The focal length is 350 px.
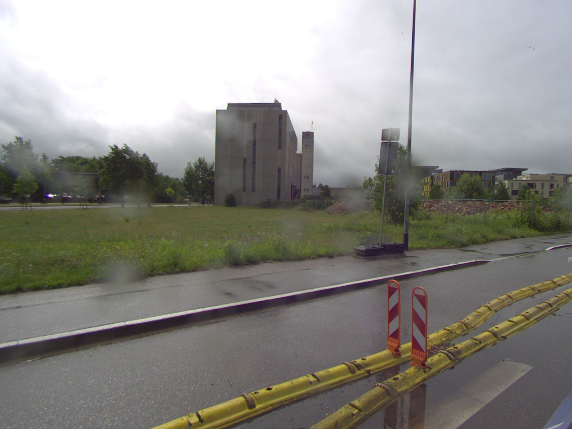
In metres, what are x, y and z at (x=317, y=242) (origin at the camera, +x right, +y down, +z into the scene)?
(1.03, 0.87, 11.38)

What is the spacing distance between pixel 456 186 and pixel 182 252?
261 feet

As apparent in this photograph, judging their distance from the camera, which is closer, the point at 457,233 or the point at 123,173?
the point at 457,233

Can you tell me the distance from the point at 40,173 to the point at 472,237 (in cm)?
8124

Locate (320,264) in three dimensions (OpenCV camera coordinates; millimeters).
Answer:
(816, 1107, 8212)

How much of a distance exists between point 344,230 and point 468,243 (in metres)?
5.79

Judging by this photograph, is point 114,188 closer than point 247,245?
No

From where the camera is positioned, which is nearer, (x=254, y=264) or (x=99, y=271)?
(x=99, y=271)

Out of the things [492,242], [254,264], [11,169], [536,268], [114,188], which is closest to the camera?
[254,264]

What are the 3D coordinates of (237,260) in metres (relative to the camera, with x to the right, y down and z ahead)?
(-1.06, 0.99, 7.96)

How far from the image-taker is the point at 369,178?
2309 centimetres

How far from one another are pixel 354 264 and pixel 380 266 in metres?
0.60

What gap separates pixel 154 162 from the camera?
70.6 meters

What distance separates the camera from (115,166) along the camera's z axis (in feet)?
199

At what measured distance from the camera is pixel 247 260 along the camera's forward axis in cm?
823

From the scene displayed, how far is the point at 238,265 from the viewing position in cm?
774

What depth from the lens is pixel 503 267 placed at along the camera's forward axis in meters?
8.83

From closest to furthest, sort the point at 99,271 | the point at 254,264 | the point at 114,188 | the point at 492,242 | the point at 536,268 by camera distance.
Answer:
the point at 99,271 < the point at 254,264 < the point at 536,268 < the point at 492,242 < the point at 114,188

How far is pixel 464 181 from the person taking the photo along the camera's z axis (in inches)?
2951

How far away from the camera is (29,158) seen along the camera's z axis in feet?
240

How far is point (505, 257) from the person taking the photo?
10764mm

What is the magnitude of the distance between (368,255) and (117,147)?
61.1 meters

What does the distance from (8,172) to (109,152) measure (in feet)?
90.9
